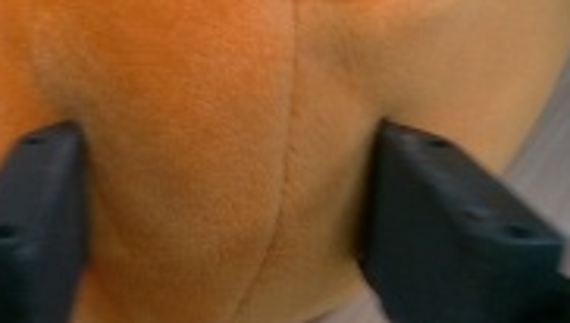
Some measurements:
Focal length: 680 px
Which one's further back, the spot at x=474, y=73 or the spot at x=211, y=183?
Probably the spot at x=474, y=73.
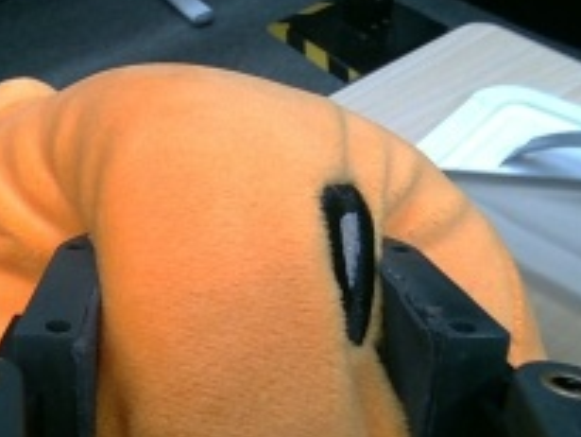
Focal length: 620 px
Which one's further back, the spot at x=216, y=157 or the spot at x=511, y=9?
Probably the spot at x=511, y=9.
